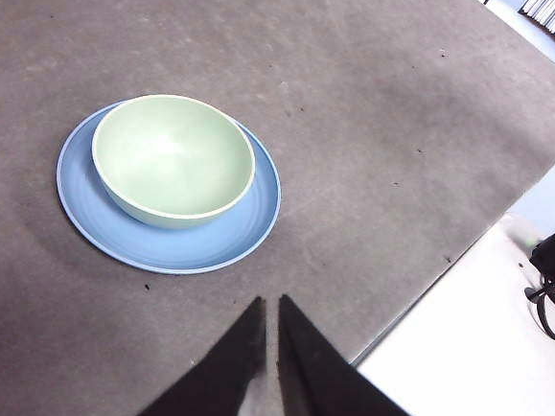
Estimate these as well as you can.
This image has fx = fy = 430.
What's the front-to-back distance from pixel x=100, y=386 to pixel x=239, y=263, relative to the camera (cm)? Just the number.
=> 9.2
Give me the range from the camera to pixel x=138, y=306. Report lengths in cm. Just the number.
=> 35.0
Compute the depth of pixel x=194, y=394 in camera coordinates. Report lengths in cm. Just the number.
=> 7.6
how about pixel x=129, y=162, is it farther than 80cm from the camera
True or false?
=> false
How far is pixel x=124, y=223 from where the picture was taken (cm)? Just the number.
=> 38.1
